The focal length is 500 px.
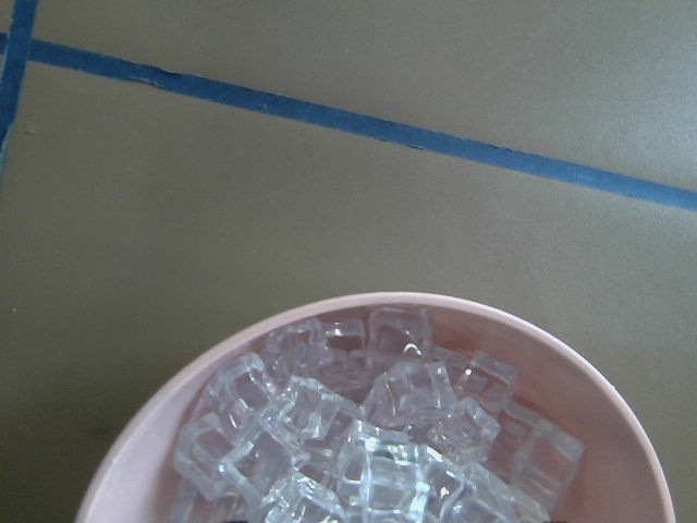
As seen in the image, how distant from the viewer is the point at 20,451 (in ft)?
0.800

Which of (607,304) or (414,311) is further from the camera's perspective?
(607,304)

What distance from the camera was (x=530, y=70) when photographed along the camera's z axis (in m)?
0.257

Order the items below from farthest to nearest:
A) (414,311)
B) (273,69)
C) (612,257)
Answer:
(612,257) > (273,69) > (414,311)

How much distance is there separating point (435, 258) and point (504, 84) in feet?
0.313

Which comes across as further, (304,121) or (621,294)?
(621,294)

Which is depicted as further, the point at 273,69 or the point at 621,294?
the point at 621,294

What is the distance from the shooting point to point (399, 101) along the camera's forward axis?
25.1cm

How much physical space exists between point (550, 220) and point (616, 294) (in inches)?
2.17

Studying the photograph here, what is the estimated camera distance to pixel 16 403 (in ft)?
0.794

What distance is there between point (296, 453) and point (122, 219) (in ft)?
0.451

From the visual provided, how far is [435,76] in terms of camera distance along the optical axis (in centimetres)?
25.2

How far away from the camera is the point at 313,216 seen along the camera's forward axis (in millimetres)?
251

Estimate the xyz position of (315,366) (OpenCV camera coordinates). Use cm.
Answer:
(-1.4, 4.3, 20.1)

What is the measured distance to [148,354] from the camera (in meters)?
0.247

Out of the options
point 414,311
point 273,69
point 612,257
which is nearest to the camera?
point 414,311

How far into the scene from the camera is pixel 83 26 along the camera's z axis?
0.234 meters

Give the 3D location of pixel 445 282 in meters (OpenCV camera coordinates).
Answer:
(0.050, 0.012, 0.260)

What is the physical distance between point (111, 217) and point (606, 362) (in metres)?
0.265

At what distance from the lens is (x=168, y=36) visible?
23.8 cm

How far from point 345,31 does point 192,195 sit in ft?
0.361

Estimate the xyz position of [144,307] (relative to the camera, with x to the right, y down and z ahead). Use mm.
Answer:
(-100, 23, 245)

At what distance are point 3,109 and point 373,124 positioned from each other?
0.173 m
